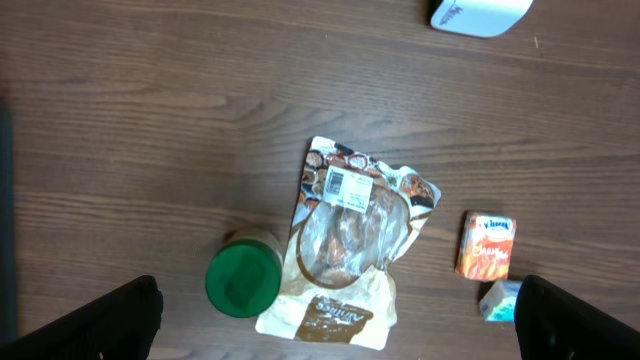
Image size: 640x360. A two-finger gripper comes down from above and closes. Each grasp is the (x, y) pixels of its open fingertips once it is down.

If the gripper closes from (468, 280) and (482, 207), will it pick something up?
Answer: Yes

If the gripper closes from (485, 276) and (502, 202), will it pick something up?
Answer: Yes

